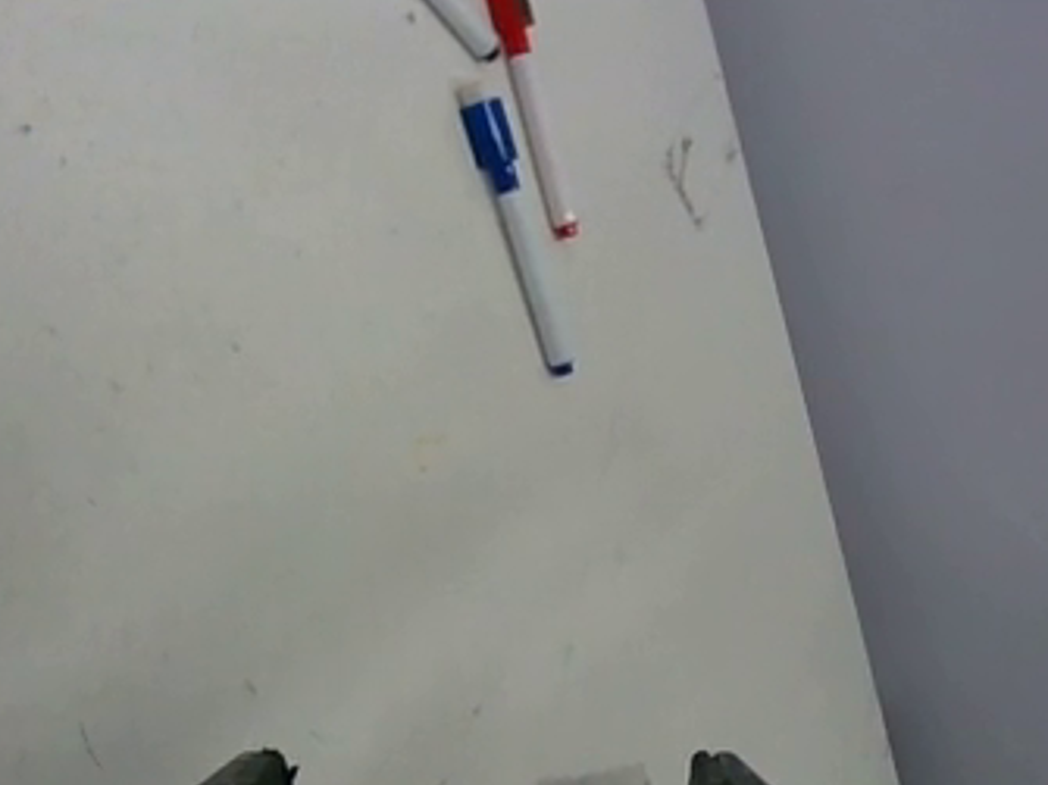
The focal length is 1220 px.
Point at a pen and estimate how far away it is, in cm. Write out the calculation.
Location: (492, 145)
Opposite edges: (472, 82), (569, 373)
Size in pixels = √((569 - 472)² + (373 - 82)²) = 307 px
Physical size ≈ 11.3 cm
Depth = focal length × physical size / size in pixels = 1220 × 11.3 / 307 = 44.9 cm
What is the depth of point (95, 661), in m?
0.28
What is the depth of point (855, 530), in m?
0.77
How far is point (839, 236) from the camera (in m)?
0.71
